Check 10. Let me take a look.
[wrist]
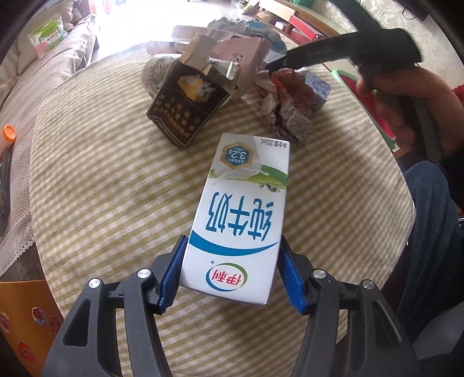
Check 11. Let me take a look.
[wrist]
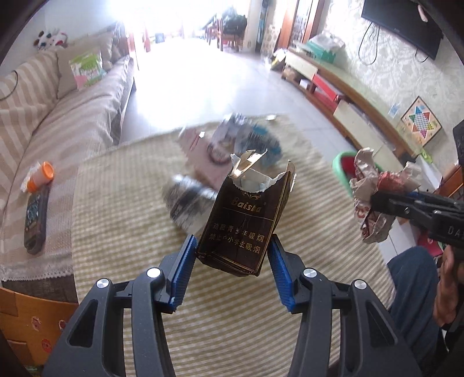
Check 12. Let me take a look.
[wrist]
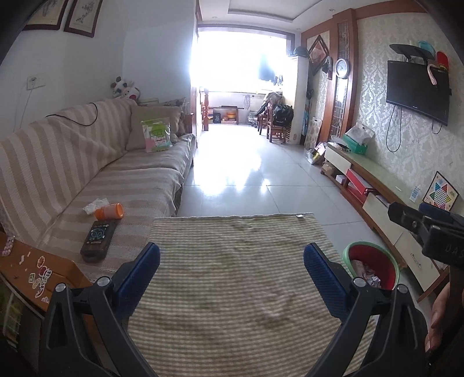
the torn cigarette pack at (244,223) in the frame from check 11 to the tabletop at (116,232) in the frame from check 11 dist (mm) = 232
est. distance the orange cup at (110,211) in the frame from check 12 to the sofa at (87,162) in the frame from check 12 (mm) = 534
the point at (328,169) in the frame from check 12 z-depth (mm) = 1817
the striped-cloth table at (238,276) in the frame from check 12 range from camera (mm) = 385
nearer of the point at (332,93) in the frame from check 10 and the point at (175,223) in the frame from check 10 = point at (175,223) in the frame from check 10
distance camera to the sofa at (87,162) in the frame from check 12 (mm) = 792
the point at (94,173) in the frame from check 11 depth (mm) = 287
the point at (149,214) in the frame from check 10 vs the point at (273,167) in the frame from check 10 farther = point at (149,214) in the frame from check 10
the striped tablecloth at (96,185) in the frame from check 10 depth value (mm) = 143
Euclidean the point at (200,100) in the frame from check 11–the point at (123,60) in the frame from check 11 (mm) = 750
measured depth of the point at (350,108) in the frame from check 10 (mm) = 266
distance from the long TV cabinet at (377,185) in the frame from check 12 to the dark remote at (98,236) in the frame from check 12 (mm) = 1751
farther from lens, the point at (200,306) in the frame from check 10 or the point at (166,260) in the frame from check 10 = point at (200,306) in the frame from check 10
